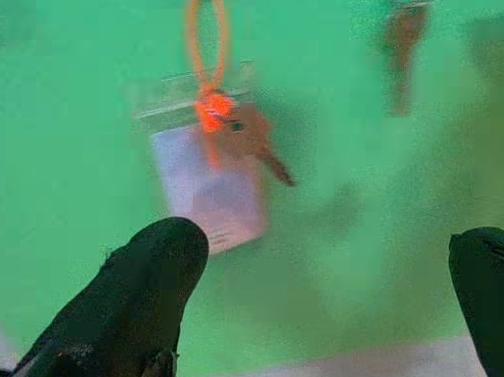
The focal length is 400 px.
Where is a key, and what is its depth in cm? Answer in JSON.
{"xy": [407, 23], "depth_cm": 18.4}
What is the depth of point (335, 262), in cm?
26.7
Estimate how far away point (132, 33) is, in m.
0.170
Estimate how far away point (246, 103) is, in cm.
18.1
